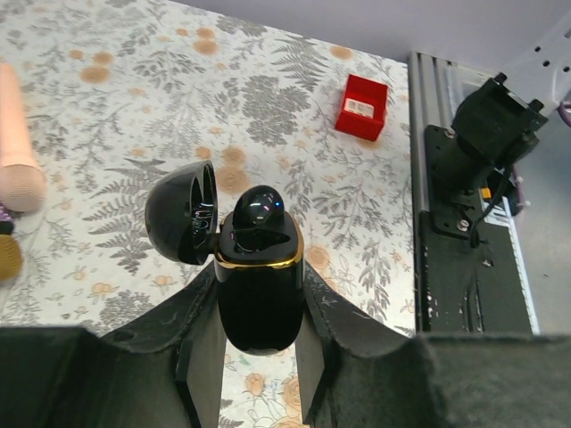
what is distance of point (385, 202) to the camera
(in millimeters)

504

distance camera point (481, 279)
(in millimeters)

458

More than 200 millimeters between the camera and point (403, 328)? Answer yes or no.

Yes.

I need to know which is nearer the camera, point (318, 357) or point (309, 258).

point (318, 357)

